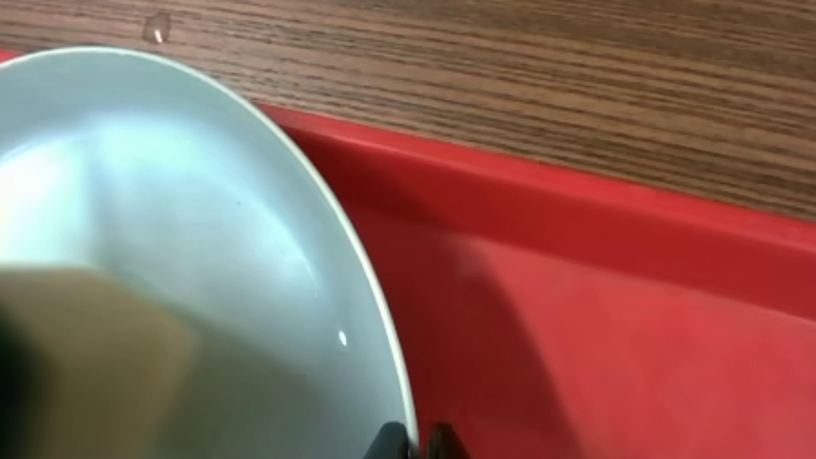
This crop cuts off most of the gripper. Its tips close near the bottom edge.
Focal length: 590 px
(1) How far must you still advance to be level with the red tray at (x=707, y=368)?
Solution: 0.023 meters.
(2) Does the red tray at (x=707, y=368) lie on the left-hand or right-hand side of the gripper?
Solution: Right.
